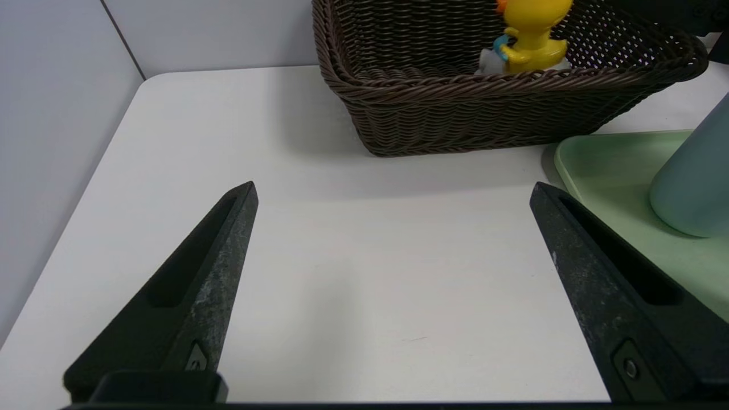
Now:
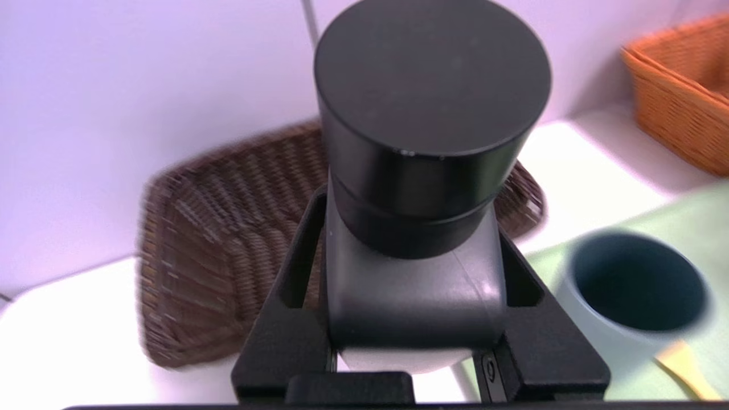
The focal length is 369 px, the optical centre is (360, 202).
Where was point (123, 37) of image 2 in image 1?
out of view
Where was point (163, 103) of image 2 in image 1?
out of view
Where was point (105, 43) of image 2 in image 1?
out of view
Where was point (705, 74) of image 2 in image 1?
out of view
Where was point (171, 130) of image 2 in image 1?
out of view
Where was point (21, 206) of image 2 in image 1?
out of view
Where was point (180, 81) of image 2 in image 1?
out of view
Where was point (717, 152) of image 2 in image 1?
out of view
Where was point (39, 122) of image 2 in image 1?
out of view
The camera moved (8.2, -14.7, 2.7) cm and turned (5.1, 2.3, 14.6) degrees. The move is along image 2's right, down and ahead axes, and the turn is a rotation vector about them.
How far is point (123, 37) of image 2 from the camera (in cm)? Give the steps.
Match in image 1: out of view, so can't triangulate
Estimated depth ~ 26.7 cm
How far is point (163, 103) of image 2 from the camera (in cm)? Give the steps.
Match in image 1: out of view, so can't triangulate
Estimated depth ~ 30.8 cm
